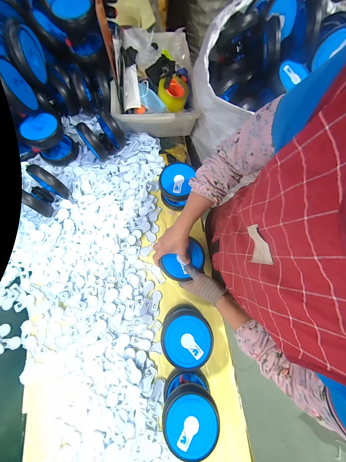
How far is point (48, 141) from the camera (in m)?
0.528
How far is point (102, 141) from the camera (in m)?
0.543
